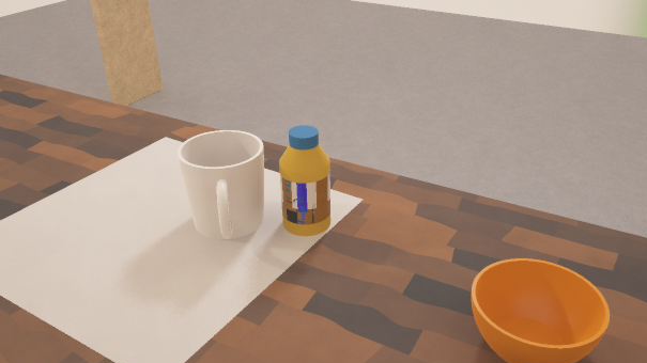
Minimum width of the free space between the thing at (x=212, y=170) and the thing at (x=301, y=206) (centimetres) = 1.7
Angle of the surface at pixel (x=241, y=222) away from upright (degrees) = 5
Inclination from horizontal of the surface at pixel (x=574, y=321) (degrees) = 59
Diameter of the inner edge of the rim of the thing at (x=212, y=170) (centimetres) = 8.0
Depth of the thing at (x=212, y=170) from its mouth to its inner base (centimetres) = 8.2
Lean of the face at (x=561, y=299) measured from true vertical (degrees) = 25
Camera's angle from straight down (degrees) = 60
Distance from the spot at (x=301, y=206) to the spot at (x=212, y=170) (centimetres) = 9.7
